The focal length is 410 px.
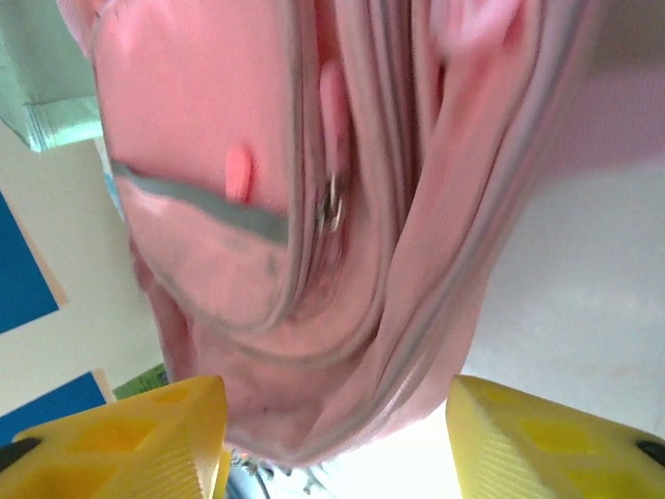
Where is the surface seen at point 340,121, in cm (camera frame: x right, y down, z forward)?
(0.3, -3.8, 12.0)

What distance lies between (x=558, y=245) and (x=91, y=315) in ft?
2.386

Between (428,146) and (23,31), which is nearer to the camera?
(428,146)

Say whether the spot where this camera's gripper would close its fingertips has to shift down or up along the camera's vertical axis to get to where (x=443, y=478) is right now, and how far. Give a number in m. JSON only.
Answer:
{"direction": "down", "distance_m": 0.107}

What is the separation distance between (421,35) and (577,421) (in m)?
0.085

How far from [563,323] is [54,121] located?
461 mm

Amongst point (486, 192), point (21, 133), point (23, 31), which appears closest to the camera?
point (486, 192)

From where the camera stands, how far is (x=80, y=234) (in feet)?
2.104

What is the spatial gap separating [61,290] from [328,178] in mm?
670

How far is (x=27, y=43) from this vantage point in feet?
1.178

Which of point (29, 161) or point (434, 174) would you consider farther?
point (29, 161)

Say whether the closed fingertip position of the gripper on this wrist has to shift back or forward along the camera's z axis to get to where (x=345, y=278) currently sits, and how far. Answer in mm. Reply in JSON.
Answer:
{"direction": "forward", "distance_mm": 45}

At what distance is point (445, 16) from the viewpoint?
88 mm

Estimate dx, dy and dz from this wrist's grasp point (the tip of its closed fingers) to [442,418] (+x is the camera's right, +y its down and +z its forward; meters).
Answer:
(0.061, 0.060, 0.132)

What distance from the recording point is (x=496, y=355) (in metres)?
0.180

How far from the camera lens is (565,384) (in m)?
0.159

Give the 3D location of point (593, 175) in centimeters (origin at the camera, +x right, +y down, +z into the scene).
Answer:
(8.0, -2.3, 12.4)

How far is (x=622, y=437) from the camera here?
65 mm

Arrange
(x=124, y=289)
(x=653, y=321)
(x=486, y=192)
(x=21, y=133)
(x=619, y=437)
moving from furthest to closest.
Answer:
(x=124, y=289), (x=21, y=133), (x=653, y=321), (x=486, y=192), (x=619, y=437)

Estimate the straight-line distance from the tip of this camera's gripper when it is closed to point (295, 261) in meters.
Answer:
0.058

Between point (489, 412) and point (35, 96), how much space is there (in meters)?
0.463

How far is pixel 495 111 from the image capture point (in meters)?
0.083

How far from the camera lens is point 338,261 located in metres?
0.140

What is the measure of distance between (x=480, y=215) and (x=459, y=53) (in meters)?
0.035

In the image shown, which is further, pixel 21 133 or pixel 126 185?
pixel 21 133

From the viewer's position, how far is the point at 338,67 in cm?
11.5

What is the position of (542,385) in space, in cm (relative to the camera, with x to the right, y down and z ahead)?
(8.8, 5.6, 16.8)
